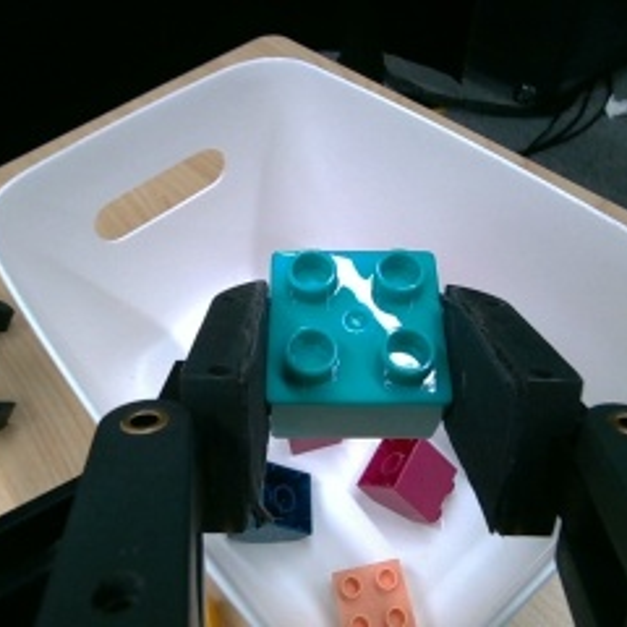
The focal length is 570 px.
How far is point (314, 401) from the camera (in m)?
0.098
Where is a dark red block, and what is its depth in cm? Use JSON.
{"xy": [406, 479], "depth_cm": 27.1}
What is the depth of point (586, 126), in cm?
152.0
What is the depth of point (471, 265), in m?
0.282
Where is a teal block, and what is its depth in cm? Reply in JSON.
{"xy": [356, 343], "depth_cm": 10.3}
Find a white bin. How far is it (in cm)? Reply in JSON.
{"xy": [594, 280], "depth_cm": 22.6}
